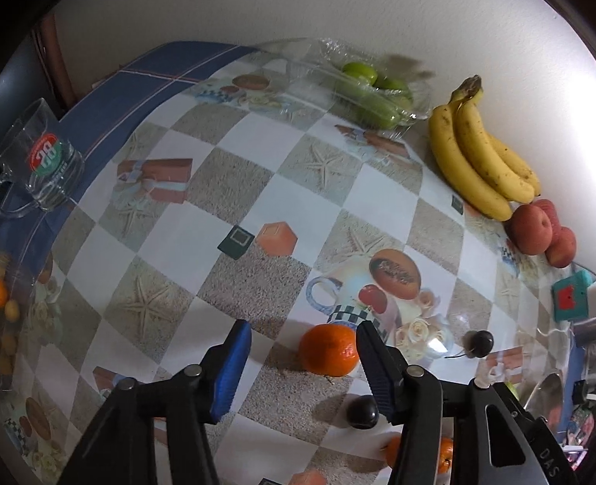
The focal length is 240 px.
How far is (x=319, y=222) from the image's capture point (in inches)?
7.75

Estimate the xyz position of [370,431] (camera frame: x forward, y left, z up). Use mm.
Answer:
(137, -57, -147)

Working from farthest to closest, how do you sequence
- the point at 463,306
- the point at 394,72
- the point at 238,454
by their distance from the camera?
the point at 394,72 → the point at 463,306 → the point at 238,454

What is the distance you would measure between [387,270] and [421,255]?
0.04 meters

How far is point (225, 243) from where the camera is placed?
17.9 centimetres

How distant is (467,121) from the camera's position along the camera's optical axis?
199 millimetres

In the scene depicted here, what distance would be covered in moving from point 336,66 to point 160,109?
0.25m

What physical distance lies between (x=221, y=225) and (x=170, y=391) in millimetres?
140

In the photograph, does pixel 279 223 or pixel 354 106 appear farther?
pixel 354 106

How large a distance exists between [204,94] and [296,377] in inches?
12.60

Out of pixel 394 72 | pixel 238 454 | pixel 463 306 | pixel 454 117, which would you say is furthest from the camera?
pixel 394 72

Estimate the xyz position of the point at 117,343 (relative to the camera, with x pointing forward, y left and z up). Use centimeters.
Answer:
(13.4, 14.3, -7.5)

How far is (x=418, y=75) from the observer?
0.26 metres

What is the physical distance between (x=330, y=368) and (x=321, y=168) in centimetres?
17.1

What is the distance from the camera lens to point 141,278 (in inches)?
6.23

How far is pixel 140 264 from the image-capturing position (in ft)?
0.53

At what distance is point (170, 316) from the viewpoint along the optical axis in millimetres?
152

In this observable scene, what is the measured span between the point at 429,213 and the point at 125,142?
1.140 feet

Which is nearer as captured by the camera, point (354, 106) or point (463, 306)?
point (463, 306)

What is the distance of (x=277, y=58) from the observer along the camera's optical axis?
30.7 centimetres

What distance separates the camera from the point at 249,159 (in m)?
0.21

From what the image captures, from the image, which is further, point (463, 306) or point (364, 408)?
point (463, 306)

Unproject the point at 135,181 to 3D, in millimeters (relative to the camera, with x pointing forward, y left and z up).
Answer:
(188, 158, 63)
